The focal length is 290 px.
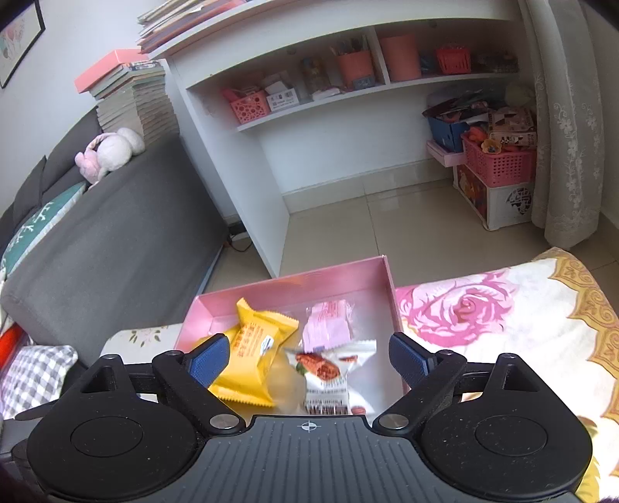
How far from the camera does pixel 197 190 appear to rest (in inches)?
38.02

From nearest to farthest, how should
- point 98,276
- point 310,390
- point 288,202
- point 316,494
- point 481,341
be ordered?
point 316,494, point 310,390, point 481,341, point 98,276, point 288,202

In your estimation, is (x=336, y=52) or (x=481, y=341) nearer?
(x=481, y=341)

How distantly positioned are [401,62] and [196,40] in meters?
0.552

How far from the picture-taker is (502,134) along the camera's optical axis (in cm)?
55.1

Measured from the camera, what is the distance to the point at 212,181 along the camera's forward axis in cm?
103.6

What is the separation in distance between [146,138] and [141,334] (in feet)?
2.063

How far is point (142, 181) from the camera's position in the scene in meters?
0.685

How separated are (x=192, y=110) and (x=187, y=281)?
502mm

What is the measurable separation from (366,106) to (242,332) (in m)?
0.921

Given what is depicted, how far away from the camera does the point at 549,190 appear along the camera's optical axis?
0.504m

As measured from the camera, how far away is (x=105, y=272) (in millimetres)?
537

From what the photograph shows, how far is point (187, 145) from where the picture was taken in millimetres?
939

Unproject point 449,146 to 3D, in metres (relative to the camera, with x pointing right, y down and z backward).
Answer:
(0.455, -0.395, -0.802)

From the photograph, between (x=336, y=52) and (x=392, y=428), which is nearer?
(x=392, y=428)

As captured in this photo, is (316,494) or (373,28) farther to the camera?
(373,28)

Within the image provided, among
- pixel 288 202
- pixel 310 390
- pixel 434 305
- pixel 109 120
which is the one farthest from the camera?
pixel 288 202

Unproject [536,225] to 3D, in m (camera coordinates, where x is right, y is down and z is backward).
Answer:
(0.630, -0.119, -0.616)

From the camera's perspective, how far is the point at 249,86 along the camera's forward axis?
2.392ft

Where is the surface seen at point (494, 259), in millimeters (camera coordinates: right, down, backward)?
(510, -25, -682)

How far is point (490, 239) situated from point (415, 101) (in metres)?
0.544

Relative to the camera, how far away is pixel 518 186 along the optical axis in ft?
2.102

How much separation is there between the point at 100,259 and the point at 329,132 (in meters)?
0.839
